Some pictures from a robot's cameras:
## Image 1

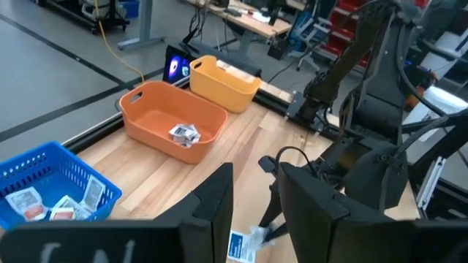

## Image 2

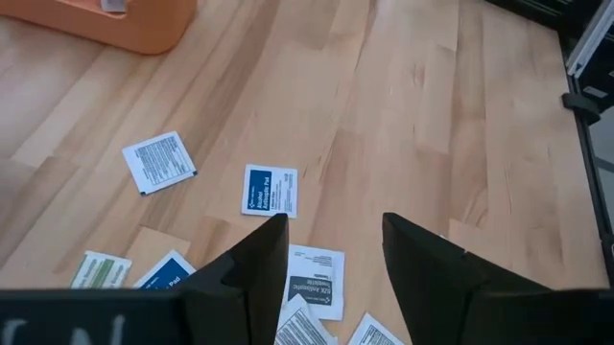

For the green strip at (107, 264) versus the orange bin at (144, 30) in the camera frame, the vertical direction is down.
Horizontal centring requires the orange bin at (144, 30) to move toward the right.
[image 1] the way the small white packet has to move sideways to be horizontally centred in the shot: right.
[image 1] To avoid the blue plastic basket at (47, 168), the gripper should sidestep right.
